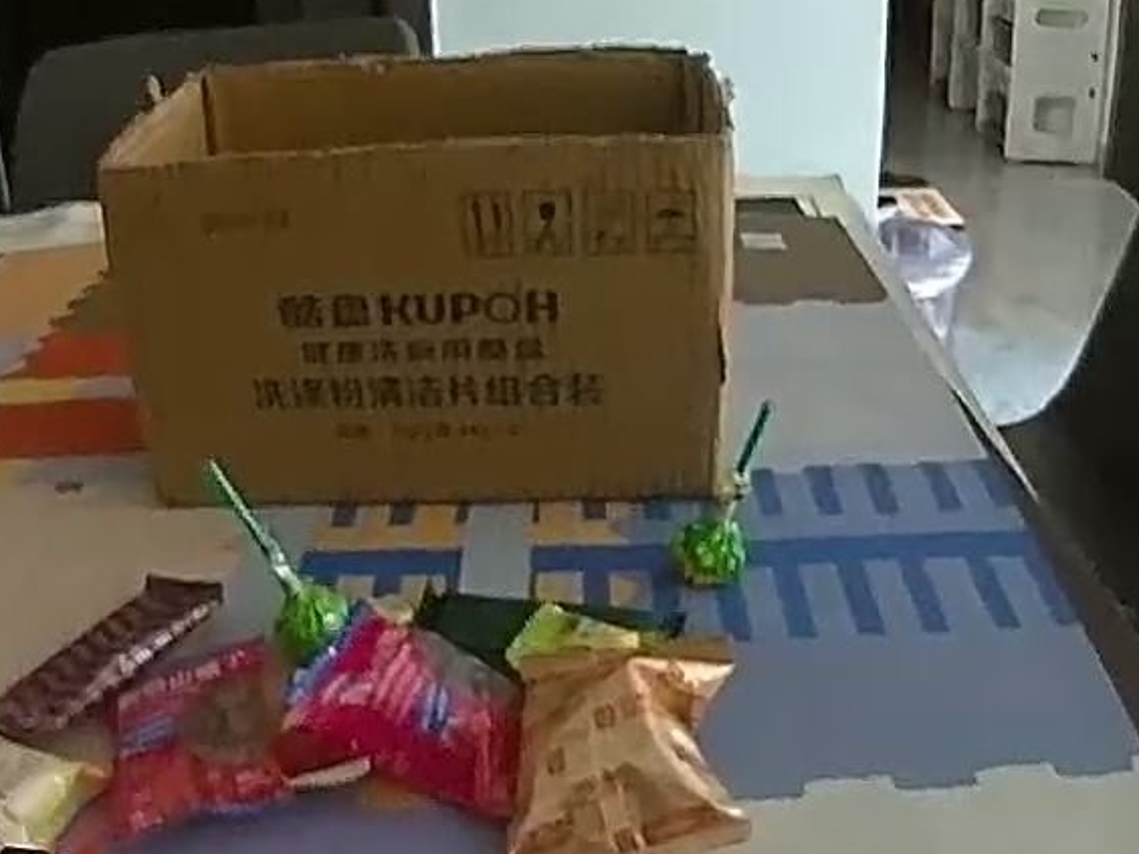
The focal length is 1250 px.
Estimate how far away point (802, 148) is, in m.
1.646
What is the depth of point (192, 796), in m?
0.337
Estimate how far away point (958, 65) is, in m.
4.083
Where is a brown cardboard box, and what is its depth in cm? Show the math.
Position in the image: (380, 277)
Edge pixels: (110, 287), (728, 269)
Size in pixels = sqrt((728 - 110)^2 + (287 - 269)^2) = 618 px
Physical size ≈ 23.2 cm
Depth = focal length * physical size / size in pixels = 1250 * 23.2 / 618 = 46.9 cm
